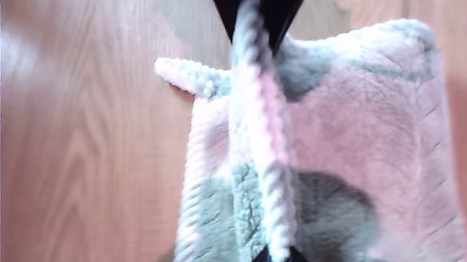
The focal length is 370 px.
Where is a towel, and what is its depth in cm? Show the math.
Location: (357, 96)
Opposite edges: (185, 176), (451, 156)
Size in the image = sqrt((451 - 185)**2 + (176 - 156)**2) = 267 px
Real size ~ 14.9 cm
Depth = focal length * real size / size in the image = 370 * 14.9 / 267 = 20.6 cm
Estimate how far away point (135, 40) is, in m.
0.27
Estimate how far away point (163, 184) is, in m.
0.23
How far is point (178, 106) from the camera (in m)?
0.25
